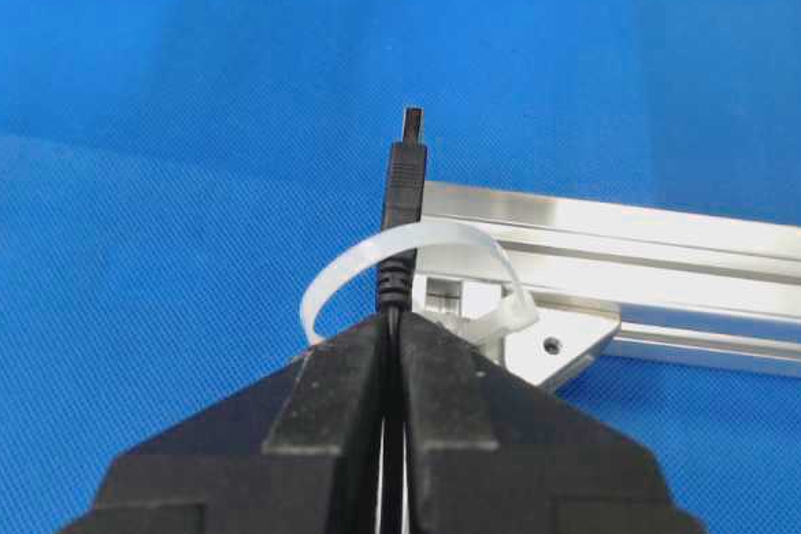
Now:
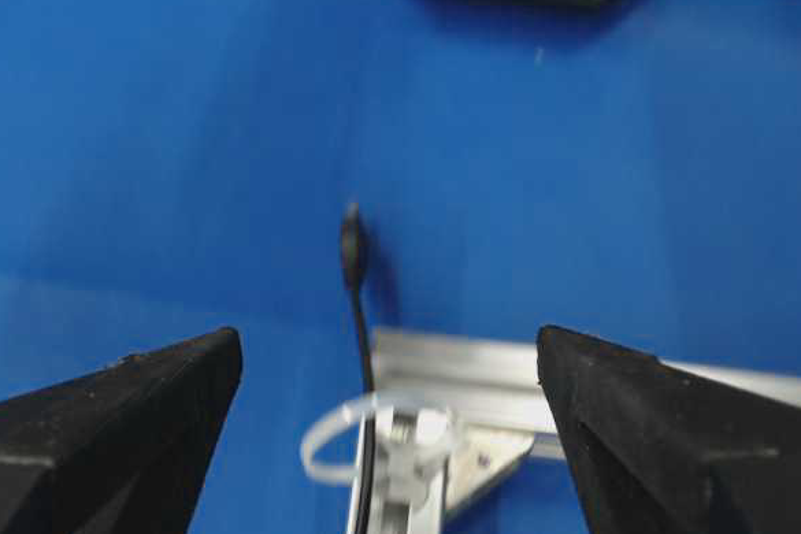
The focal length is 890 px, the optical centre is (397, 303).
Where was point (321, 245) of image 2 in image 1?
[335, 103]
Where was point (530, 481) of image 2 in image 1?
[605, 389]
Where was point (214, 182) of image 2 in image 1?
[203, 28]
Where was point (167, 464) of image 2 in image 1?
on the gripper
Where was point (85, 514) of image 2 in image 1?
on the gripper
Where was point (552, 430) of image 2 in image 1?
[644, 310]
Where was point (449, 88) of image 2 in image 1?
out of view
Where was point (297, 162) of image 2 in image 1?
[308, 8]
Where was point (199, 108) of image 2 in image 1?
out of view
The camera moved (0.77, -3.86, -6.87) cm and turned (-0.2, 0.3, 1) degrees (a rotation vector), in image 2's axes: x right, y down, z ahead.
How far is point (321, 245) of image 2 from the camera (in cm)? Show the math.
Same point in image 1: (335, 103)
Lens distortion: small
With the camera's turn undone = (335, 103) rotated by (0.2, -0.3, -1) degrees = (327, 101)
Parallax in y = 101 - 245 = -144 px
Pixels from centre = 101 - 303 = -202 px
Depth = (focal length × move down - pixels from centre × move ahead) / parallax = (890 × (-3.86) - (-202) × (-6.87)) / (-144) = (-3435.4 - 1387.74) / (-144) = -4823.14 / (-144) = 33.5 cm
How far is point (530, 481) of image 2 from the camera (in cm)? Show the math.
Same point in image 1: (605, 389)
Lens distortion: small
With the camera's turn undone = (605, 389) rotated by (0.2, -0.3, -1) degrees = (601, 382)
Parallax in y = 382 - 481 = -99 px
Pixels from centre = 382 - 303 = 79 px
Depth = (focal length × move down - pixels from centre × move ahead) / parallax = (890 × (-3.86) - 79 × (-6.87)) / (-99) = (-3435.4 - (-542.73)) / (-99) = -2892.67 / (-99) = 29.2 cm
